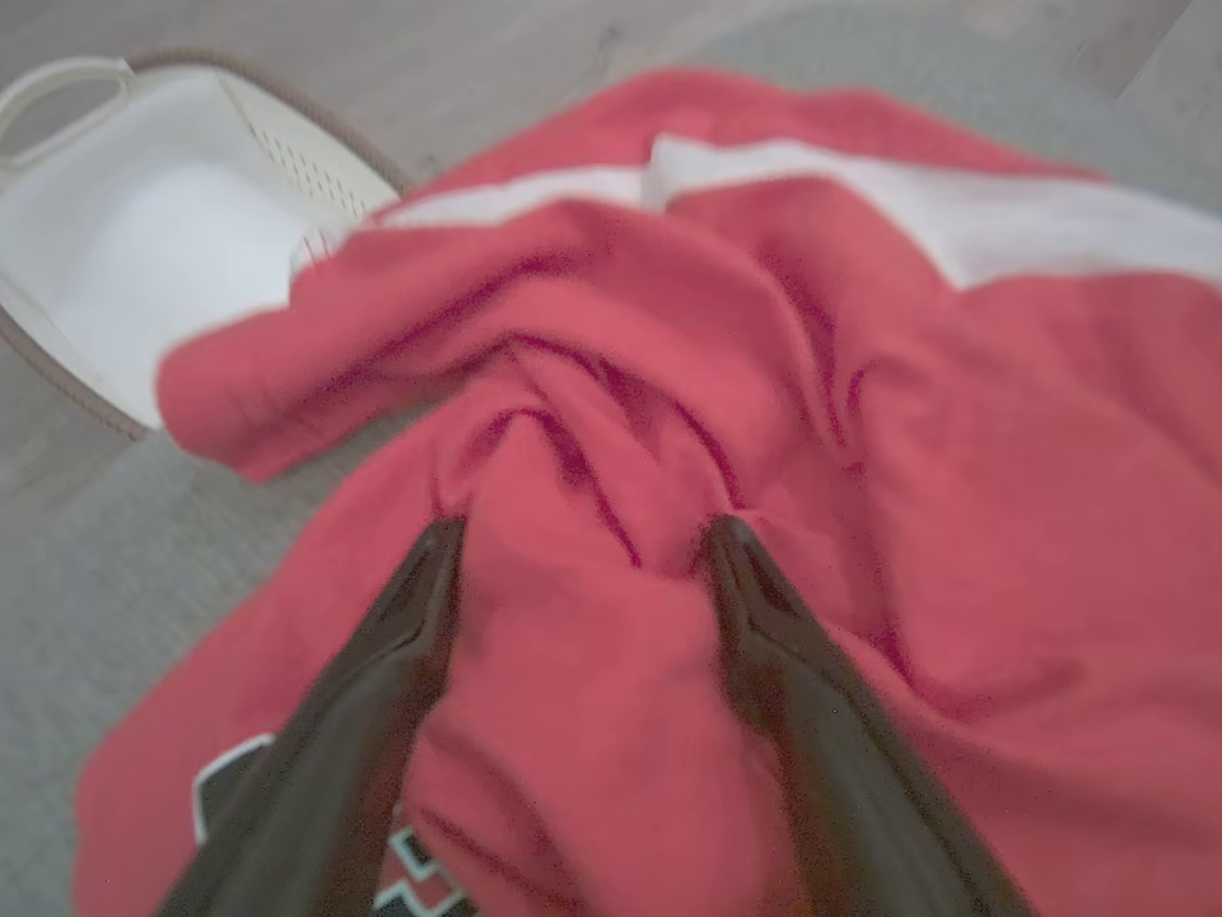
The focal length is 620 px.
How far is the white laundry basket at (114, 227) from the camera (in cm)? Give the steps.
Real size ~ 23.1 cm
Edges: (2, 336), (269, 78)
Size in the image = sqrt((269 - 2)**2 + (336 - 78)**2) = 371 px
Depth = focal length * real size / size in the image = 620 * 23.1 / 371 = 38.6 cm
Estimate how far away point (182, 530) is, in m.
0.125
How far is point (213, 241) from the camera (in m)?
0.426
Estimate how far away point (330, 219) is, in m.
0.440
